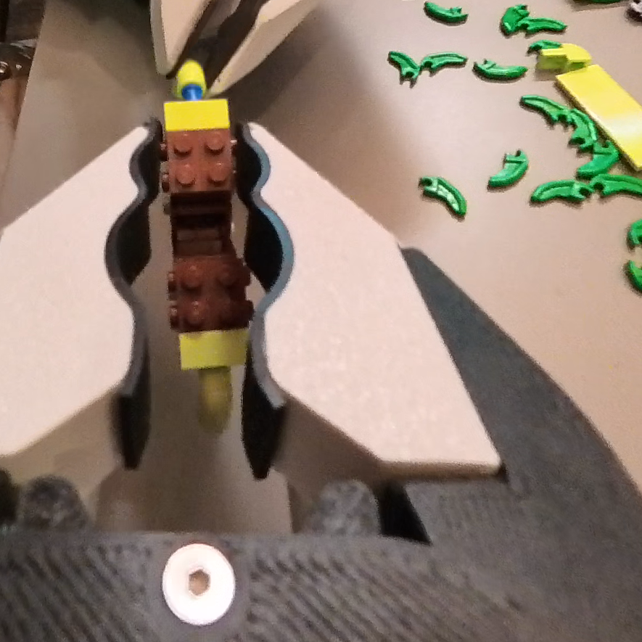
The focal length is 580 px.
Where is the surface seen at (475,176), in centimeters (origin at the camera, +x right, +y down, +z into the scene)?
(5.2, -5.4, 21.6)

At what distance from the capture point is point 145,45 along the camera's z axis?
0.790ft

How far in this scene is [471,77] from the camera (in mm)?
235

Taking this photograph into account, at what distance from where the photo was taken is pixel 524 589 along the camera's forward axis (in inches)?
2.58

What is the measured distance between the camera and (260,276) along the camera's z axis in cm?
11.0

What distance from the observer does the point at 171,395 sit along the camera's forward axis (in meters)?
0.18

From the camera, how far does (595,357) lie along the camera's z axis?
192 mm

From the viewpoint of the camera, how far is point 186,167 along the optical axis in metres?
0.13

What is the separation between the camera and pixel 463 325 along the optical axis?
0.288 feet

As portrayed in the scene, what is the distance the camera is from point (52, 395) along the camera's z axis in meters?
0.07

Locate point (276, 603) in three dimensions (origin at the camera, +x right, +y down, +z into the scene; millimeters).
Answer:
(-5, 22, 56)

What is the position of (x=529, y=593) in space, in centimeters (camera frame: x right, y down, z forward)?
(1.7, 2.3, 6.5)
